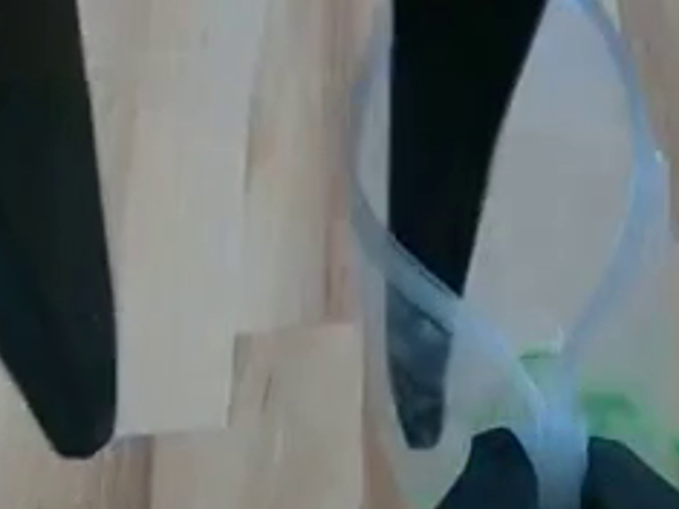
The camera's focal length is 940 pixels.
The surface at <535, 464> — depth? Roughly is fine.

Maybe 9cm.

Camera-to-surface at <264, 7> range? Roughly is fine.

Estimated at 37cm.

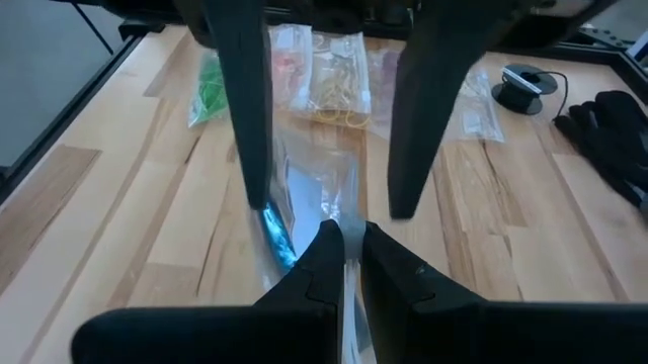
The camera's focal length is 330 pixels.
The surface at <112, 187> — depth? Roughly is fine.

Maybe 30cm.

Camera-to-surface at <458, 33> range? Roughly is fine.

Estimated at 9cm.

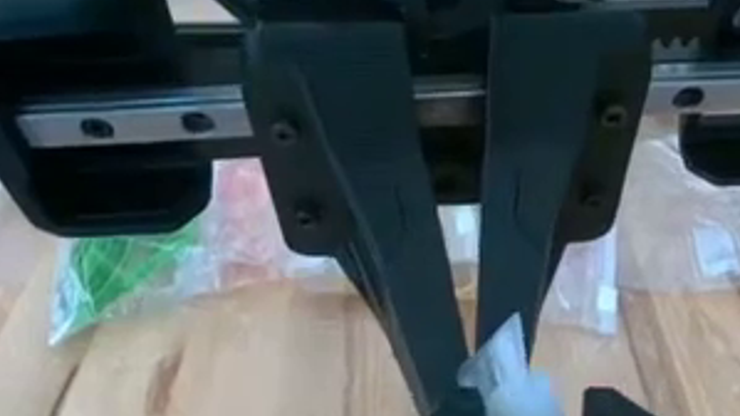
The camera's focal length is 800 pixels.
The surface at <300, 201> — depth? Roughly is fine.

Maybe 16cm.

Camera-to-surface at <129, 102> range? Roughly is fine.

Estimated at 17cm.

